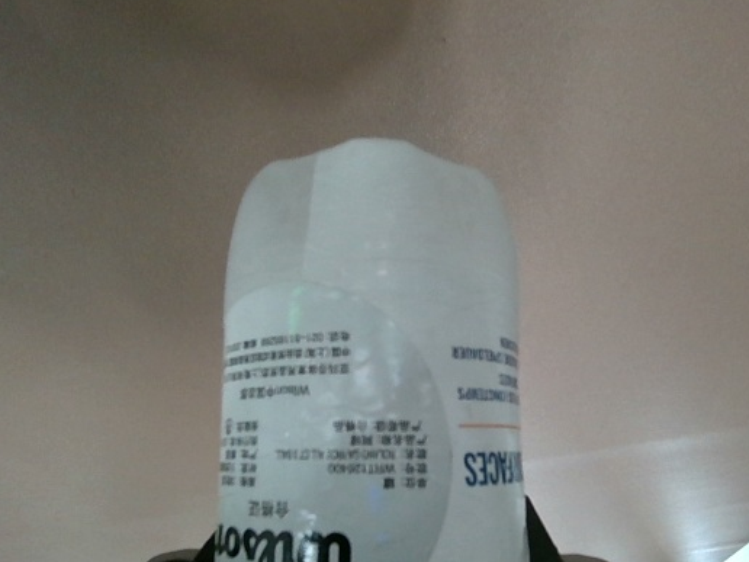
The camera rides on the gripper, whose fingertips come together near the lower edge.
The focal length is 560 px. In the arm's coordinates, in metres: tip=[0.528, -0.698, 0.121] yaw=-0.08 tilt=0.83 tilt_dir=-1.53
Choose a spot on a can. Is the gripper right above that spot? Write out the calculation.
Can: at (367, 405)
Spot straight below the gripper: (356, 237)
Gap right in the image: about 0.002 m
Gap up in the image: about 0.077 m (as if seen from straight overhead; perspective puts the point's pixel below the landing spot)
Image right, in the arm's axes = (cos(yaw), sin(yaw)) = (cos(-0.08), sin(-0.08)) = (0.997, -0.080)
Image up, in the arm's axes = (-sin(yaw), cos(yaw)) = (0.080, 0.997)
Move = gap right * image right + gap up * image up = 0.002 * (0.997, -0.080) + 0.077 * (0.080, 0.997) = (0.008, 0.077) m
Goal = tip + move = (0.528, -0.698) + (0.008, 0.077) = (0.536, -0.621) m
Distance to move = sqrt(0.008^2 + 0.077^2) = 0.077 m
Lined up (within 0.02 m)? 0.077 >= 0.02, so no
